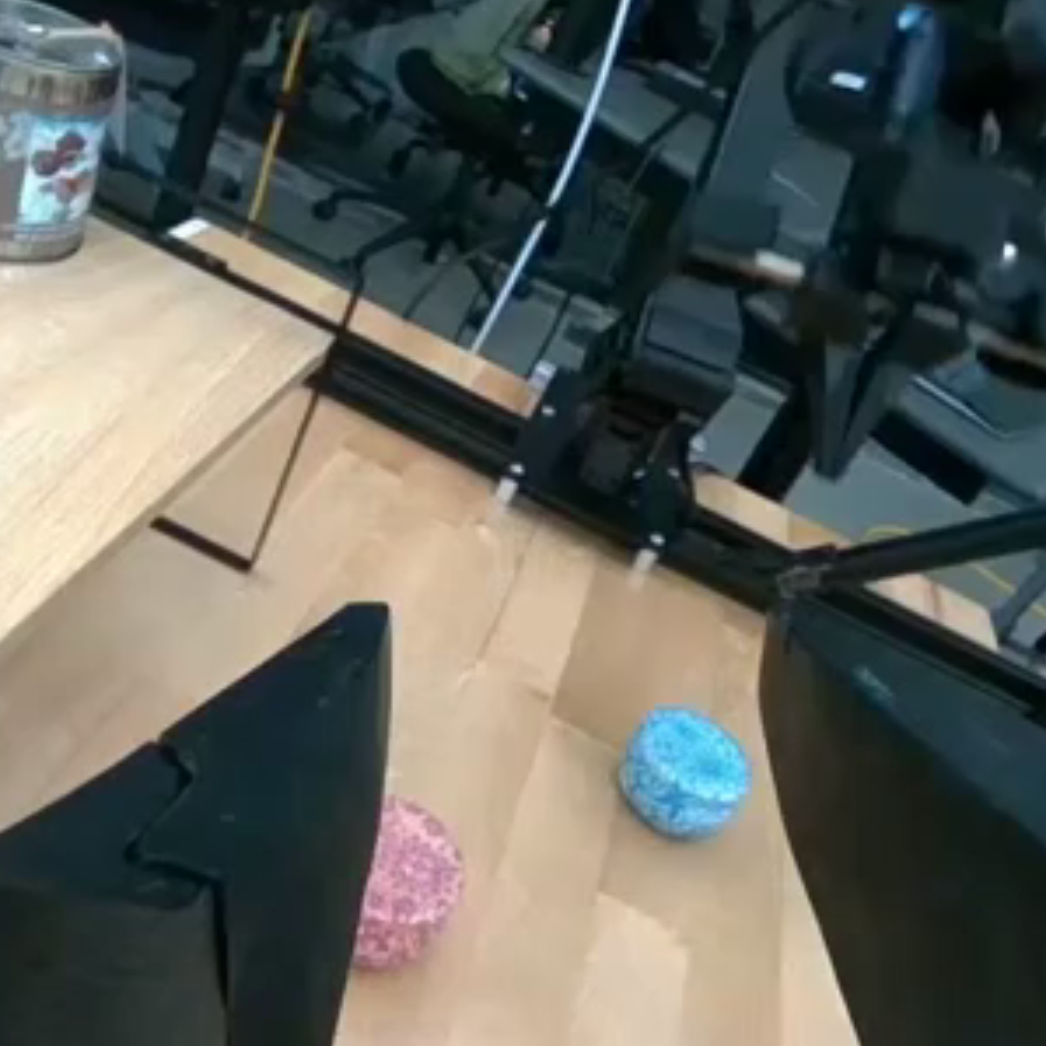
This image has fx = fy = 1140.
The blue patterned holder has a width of 2.3 inches.
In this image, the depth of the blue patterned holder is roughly 21.9 inches.
